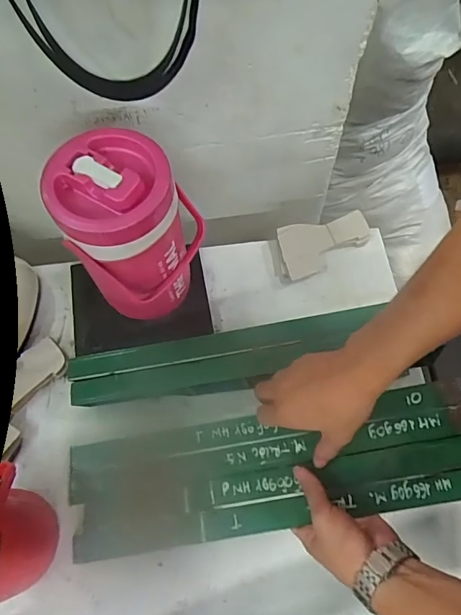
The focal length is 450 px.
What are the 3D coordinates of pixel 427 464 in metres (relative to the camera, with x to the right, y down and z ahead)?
(0.218, 0.174, 0.494)

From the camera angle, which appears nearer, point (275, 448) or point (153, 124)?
point (275, 448)

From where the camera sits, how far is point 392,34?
636mm

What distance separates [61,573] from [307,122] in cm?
72.0

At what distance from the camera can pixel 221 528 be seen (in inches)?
19.71

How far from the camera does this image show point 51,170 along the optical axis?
0.460 m

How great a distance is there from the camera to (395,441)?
19.97 inches

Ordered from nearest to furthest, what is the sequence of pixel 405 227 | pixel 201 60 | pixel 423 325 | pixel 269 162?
pixel 423 325
pixel 201 60
pixel 269 162
pixel 405 227

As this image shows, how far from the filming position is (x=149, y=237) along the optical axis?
0.473 metres

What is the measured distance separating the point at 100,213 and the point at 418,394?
16.18 inches

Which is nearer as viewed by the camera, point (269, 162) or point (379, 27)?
point (379, 27)

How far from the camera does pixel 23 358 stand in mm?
644

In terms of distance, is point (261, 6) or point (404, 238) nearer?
point (261, 6)

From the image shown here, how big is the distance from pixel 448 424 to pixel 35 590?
0.531m

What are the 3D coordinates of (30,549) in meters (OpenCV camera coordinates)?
(-0.218, 0.264, 0.489)

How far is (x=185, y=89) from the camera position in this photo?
0.617 meters

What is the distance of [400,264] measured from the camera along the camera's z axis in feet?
4.235

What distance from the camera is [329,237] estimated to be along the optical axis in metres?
0.708

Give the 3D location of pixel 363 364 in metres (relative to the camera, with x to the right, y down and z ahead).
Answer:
(0.119, 0.051, 0.402)

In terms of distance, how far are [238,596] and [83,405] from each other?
309mm

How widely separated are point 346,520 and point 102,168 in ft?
1.411

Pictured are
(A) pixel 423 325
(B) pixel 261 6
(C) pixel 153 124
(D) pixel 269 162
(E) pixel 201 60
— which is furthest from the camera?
(D) pixel 269 162

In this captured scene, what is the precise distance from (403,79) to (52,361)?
0.698 metres
